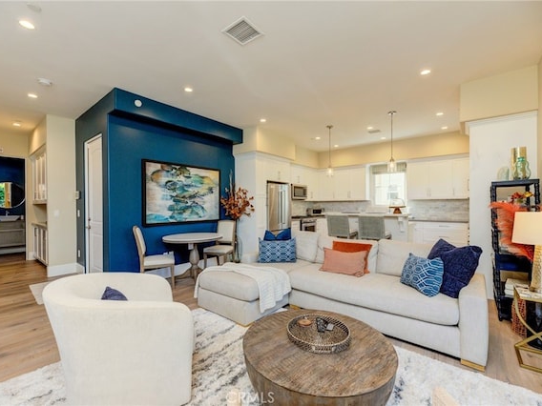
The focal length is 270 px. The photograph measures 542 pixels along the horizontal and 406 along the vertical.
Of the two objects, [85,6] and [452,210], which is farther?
[452,210]

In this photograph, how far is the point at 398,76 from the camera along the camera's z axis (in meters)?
3.43

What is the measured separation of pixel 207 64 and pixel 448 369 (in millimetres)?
3684

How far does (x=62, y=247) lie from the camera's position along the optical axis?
4841 mm

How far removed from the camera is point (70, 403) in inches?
57.6

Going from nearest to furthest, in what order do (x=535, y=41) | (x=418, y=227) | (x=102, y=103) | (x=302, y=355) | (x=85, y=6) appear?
1. (x=302, y=355)
2. (x=85, y=6)
3. (x=535, y=41)
4. (x=102, y=103)
5. (x=418, y=227)

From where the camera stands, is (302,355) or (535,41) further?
(535,41)

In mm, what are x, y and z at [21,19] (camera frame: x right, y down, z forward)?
(-2192, -1612, 2260)

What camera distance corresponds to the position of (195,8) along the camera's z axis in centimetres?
218

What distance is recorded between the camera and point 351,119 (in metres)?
5.15

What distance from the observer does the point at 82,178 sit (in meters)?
4.73

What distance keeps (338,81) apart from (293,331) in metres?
3.12

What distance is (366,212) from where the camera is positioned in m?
7.50

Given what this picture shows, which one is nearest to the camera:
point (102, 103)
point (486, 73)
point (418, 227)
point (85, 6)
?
point (85, 6)

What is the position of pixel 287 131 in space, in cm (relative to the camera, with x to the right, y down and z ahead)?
(36, -159, 594)

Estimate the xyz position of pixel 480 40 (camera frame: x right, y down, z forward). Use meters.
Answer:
(2.08, -1.62, 2.70)

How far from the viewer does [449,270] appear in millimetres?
2429

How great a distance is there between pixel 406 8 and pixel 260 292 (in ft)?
9.45

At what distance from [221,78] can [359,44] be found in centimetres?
168

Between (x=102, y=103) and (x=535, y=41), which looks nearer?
(x=535, y=41)

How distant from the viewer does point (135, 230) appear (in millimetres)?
3836

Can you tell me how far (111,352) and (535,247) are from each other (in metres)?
3.22

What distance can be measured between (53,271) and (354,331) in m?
5.36
